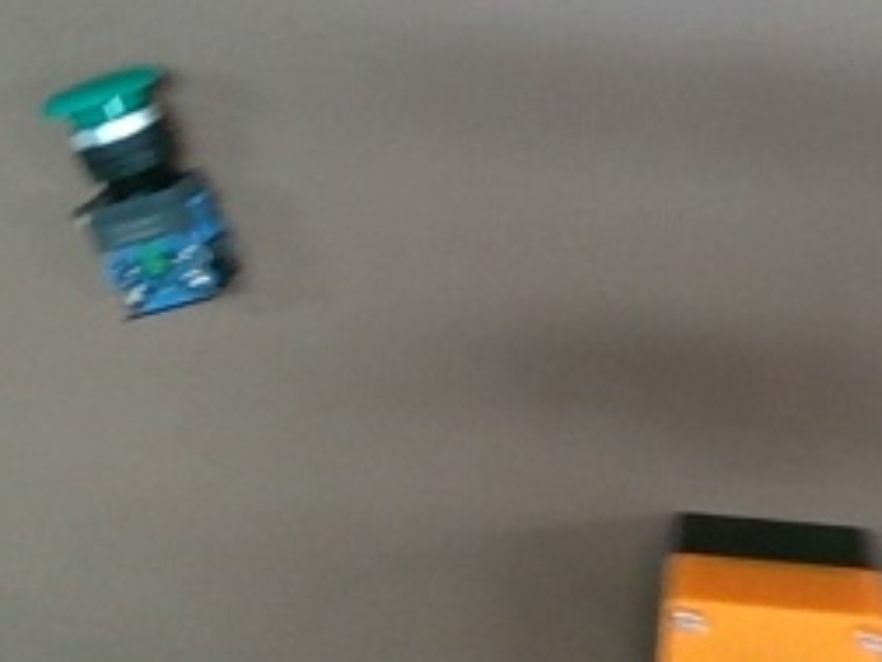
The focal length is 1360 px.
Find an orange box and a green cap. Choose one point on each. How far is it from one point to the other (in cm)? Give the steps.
Orange box: pixel (782, 646), depth: about 43.8 cm
Green cap: pixel (120, 92), depth: about 42.6 cm
Gap across the image: about 27.5 cm
Depth gap = 43.8 - 42.6 = 1.2 cm
Distance = sqrt(gap across the image^2 + depth gap^2) = sqrt(27.5^2 + 1.2^2) = 27.5 cm
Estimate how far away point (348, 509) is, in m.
0.496
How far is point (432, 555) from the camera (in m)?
0.500
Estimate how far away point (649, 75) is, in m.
0.443
